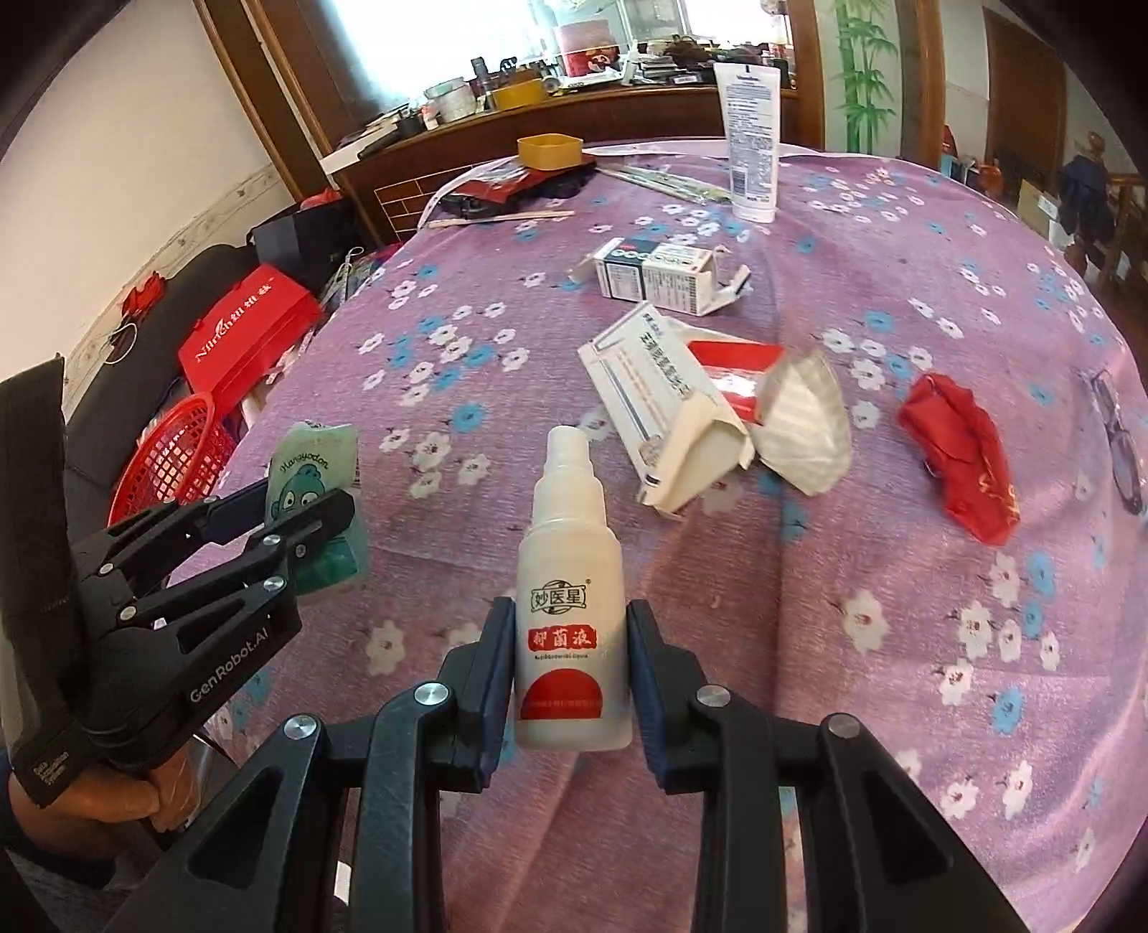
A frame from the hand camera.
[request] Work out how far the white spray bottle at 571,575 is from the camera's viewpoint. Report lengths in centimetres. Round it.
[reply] 11 centimetres
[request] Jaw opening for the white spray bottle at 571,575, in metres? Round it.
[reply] 0.03 metres
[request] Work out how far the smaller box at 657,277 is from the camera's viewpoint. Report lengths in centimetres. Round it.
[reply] 26 centimetres
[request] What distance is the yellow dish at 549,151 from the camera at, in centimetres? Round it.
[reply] 39 centimetres
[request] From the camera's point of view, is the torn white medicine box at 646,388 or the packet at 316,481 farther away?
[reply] the torn white medicine box
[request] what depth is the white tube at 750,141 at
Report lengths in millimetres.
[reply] 264 millimetres
